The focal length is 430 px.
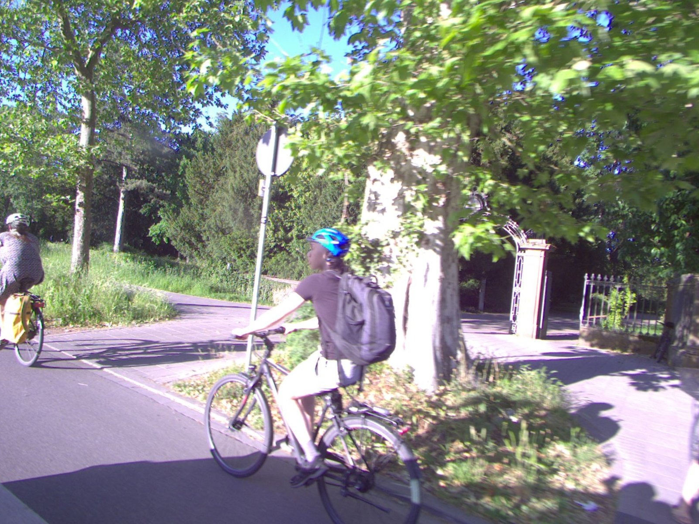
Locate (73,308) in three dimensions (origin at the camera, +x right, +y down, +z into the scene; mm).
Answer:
(-5278, 865, 8104)

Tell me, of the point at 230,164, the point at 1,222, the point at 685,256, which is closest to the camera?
the point at 685,256

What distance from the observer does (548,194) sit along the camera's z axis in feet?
15.9

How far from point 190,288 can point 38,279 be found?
11.6m

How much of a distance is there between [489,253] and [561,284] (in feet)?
131

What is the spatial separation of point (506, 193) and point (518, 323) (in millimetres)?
11390

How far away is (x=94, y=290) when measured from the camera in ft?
28.7

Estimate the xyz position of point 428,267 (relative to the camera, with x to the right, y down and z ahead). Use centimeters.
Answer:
(85, 6, 471)

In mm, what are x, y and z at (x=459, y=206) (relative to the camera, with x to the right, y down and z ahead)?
(1273, -616, 5053)

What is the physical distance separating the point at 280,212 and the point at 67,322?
25.1m

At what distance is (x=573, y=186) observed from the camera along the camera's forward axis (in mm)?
4913

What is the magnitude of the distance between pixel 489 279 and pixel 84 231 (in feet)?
75.1

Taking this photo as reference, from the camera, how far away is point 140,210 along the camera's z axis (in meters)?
62.4

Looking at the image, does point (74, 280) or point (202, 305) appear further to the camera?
point (202, 305)

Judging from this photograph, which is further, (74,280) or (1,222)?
(1,222)

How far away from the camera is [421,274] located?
4.71 m

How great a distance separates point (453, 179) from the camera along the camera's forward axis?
4972 millimetres

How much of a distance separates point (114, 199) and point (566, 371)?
67.4 meters

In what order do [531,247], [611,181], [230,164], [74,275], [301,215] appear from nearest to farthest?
[611,181] → [74,275] → [531,247] → [301,215] → [230,164]

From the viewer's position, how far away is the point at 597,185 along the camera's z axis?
4842 millimetres

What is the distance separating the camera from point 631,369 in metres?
9.40

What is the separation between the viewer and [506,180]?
17.4ft

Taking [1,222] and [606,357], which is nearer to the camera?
[606,357]
